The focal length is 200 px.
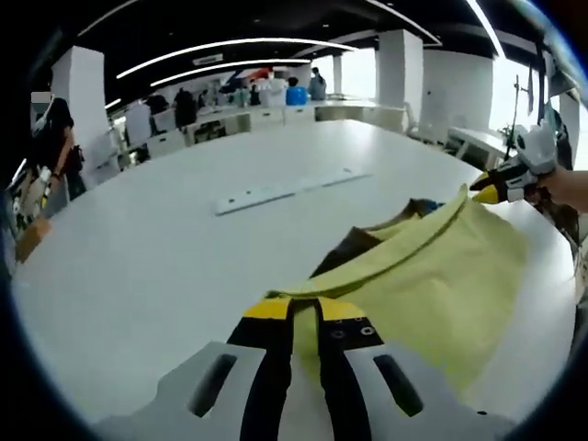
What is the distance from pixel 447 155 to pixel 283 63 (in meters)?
6.635

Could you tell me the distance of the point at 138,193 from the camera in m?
0.360

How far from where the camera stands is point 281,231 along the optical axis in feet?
0.778

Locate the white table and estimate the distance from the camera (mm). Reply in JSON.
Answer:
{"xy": [165, 239], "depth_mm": 228}

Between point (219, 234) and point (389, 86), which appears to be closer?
point (219, 234)

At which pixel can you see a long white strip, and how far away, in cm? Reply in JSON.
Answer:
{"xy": [289, 187], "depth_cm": 32.4}

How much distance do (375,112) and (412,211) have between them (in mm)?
2980

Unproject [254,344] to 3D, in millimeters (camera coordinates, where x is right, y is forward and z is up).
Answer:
(-19, 65, -51)

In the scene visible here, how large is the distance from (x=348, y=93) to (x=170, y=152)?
4.884m

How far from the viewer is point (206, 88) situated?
4.430 metres

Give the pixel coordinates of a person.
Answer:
[54, 148]

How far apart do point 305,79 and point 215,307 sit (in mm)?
6773

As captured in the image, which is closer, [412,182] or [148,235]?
[148,235]

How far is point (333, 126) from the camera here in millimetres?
762

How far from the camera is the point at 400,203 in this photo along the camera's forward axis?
278 millimetres

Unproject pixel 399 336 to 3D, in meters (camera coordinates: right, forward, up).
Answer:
(0.071, 0.112, -0.087)

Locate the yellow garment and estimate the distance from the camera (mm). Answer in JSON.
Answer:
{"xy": [432, 285], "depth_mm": 145}

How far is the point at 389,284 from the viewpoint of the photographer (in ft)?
0.498

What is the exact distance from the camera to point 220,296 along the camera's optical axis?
164 millimetres

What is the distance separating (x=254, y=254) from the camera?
0.207 metres

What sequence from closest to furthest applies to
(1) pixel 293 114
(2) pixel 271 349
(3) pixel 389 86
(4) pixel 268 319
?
1. (2) pixel 271 349
2. (4) pixel 268 319
3. (1) pixel 293 114
4. (3) pixel 389 86
